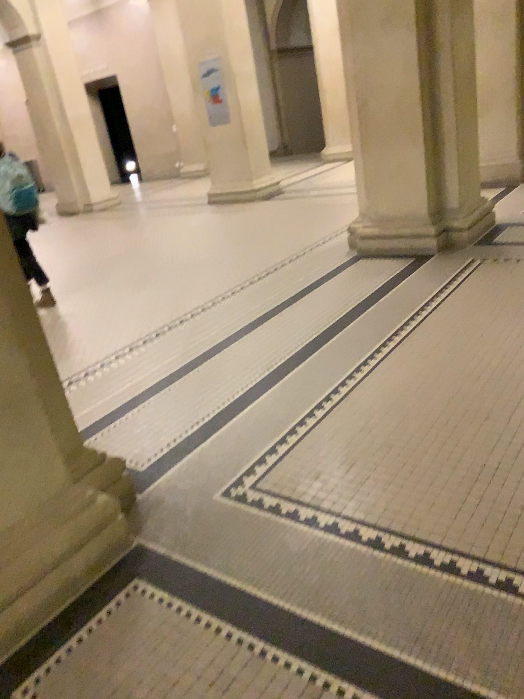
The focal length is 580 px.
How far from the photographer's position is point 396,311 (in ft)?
12.3

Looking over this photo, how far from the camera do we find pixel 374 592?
5.58 feet

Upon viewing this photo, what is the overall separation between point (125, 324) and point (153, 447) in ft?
6.54

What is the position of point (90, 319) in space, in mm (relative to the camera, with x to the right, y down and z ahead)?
(-1408, -185, 4793)

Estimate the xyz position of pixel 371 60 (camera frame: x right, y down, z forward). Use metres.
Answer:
(0.84, -2.13, 4.40)

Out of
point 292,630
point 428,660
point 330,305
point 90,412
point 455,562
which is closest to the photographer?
point 428,660

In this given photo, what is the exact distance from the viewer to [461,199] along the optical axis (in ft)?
15.7

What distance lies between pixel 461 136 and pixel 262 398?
293 cm

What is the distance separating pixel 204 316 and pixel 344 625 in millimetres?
3025

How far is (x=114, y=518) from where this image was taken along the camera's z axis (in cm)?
206

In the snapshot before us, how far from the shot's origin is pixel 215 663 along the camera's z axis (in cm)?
158

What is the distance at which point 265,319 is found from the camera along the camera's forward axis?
161 inches

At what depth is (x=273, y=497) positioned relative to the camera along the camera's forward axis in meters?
2.20

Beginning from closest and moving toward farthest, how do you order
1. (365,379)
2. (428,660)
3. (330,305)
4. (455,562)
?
1. (428,660)
2. (455,562)
3. (365,379)
4. (330,305)

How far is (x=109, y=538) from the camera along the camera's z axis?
6.60 feet

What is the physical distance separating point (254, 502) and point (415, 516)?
23.4 inches

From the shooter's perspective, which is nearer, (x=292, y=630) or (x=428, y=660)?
(x=428, y=660)

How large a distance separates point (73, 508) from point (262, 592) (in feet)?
2.26

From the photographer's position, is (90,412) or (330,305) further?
(330,305)

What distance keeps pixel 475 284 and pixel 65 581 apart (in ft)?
10.4

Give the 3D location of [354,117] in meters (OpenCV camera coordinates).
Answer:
(0.75, -1.79, 4.63)

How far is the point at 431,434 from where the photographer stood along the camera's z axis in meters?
2.40

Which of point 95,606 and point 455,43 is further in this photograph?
point 455,43
